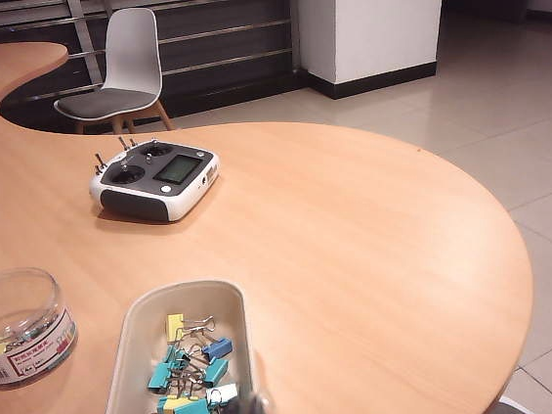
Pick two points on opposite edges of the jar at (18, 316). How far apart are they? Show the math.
True span ≈ 11.6 cm
Opposite edges: (15, 270), (23, 383)
Apparent span = sqrt((23 - 15)^2 + (383 - 270)^2) = 113 px
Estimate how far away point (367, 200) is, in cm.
65.0
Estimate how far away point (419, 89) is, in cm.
342.4
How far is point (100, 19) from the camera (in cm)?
289.0
